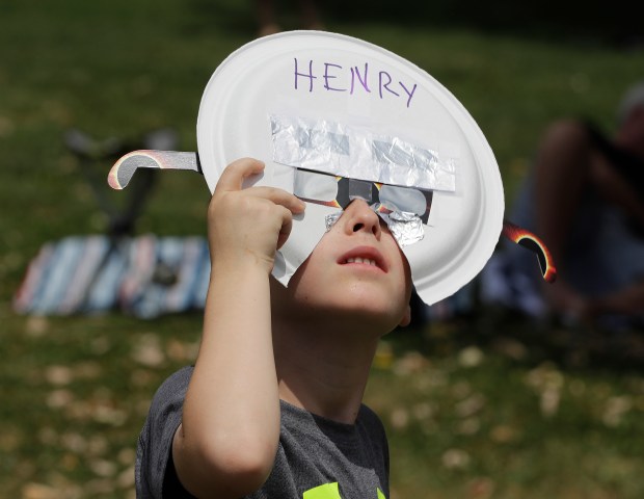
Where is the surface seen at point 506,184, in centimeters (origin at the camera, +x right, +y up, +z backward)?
(146, 51, -1627)

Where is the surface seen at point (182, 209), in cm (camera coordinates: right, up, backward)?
(-102, 29, -1499)

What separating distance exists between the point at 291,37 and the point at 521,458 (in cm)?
504

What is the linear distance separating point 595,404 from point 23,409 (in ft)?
8.54

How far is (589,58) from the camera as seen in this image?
2512cm

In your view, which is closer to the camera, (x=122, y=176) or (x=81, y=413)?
(x=122, y=176)

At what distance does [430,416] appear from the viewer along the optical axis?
30.3 ft

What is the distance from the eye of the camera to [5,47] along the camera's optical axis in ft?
77.7

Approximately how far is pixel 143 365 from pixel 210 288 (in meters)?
7.14

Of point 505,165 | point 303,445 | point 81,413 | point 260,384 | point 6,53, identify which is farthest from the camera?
point 6,53

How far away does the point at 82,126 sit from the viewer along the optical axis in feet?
61.9

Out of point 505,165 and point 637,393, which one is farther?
point 505,165

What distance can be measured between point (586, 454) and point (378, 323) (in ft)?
17.6

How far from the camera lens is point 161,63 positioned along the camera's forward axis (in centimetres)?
2295

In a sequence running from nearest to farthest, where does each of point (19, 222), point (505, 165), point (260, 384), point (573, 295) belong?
1. point (260, 384)
2. point (573, 295)
3. point (19, 222)
4. point (505, 165)

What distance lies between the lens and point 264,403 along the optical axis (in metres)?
2.82

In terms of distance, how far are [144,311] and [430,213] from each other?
797 cm

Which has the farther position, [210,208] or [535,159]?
[535,159]

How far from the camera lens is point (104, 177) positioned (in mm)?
15773

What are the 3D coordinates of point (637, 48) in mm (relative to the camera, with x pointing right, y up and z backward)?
(4051, 2583, -26469)

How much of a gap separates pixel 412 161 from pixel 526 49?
22.8 meters

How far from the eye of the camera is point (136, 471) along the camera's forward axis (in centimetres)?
341

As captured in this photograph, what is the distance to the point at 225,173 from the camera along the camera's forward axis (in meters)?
3.14
